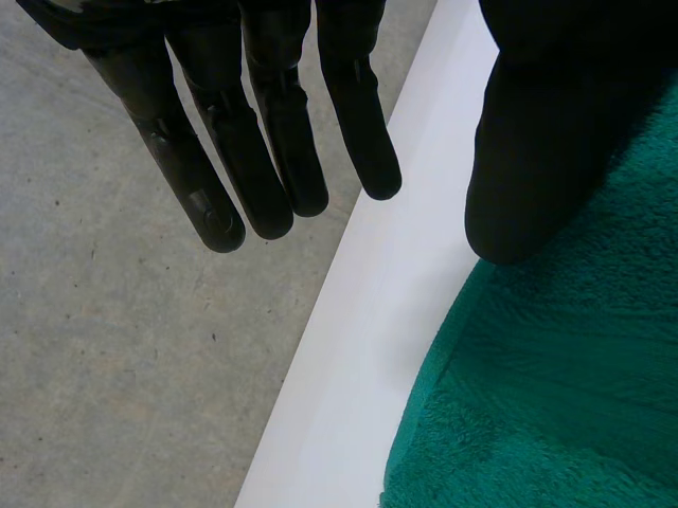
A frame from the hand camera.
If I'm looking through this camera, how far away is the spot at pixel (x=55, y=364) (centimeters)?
44 cm

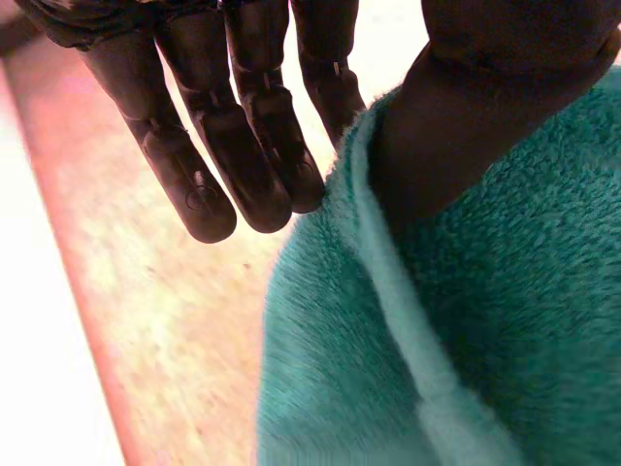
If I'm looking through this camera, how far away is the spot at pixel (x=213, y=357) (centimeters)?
58 cm

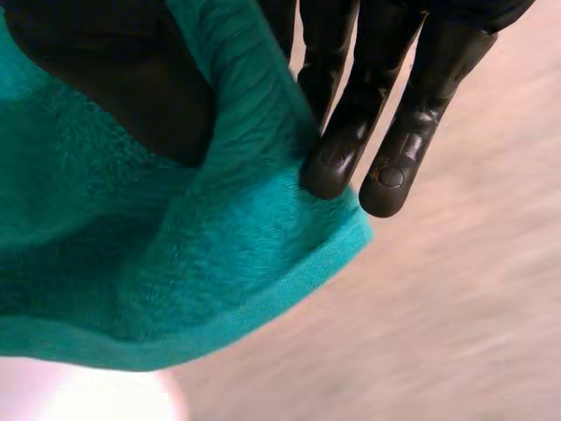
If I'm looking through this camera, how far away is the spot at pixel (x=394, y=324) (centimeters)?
57 cm

